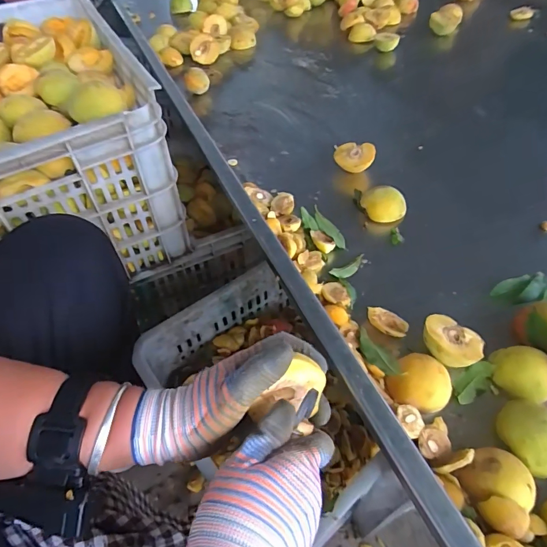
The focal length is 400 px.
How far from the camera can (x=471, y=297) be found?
47.4 centimetres

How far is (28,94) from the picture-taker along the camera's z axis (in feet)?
1.811

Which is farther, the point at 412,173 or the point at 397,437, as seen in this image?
the point at 412,173

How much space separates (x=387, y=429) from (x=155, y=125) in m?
0.438

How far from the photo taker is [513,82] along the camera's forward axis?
821mm

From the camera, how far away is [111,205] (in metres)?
0.544

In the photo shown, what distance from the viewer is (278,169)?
65.4 centimetres

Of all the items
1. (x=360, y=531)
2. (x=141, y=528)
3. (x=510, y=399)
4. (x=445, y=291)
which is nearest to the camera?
(x=141, y=528)

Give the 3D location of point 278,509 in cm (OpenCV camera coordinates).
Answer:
(0.3, 15.1, 25.4)

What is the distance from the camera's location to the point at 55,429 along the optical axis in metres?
0.287

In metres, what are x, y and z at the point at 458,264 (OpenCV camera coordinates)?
(0.236, -0.012, 0.506)

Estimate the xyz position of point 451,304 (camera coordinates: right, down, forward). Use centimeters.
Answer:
(21.1, 3.7, 47.2)

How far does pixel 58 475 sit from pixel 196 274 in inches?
20.43

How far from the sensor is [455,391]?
1.273 ft

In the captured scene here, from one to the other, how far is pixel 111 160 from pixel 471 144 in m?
0.575

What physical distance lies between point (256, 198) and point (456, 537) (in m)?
0.450

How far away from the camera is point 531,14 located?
1.030m

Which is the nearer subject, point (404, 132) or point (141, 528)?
point (141, 528)

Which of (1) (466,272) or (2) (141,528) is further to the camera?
(1) (466,272)

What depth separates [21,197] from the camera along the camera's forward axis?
46.7 centimetres

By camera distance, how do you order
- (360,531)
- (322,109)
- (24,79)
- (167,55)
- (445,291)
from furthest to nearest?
(167,55) > (322,109) > (360,531) > (24,79) > (445,291)

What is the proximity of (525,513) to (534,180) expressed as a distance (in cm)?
49.2
